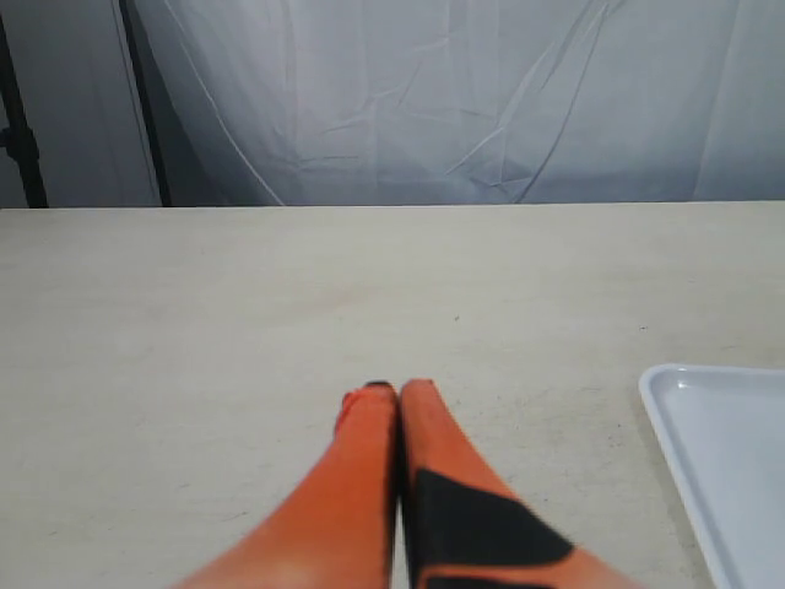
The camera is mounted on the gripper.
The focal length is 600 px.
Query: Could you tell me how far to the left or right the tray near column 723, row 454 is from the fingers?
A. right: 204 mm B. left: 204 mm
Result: A
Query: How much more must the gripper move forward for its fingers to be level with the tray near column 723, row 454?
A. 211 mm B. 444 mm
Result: A
